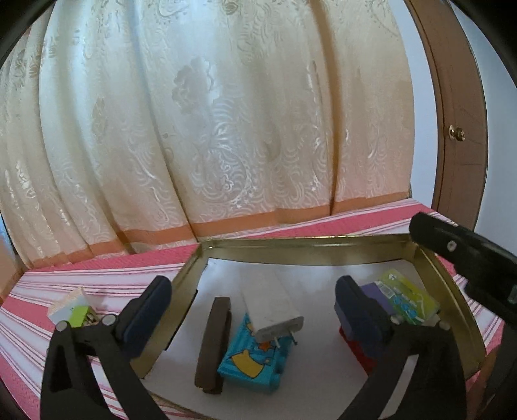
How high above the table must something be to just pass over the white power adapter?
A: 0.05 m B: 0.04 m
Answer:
A: 0.05 m
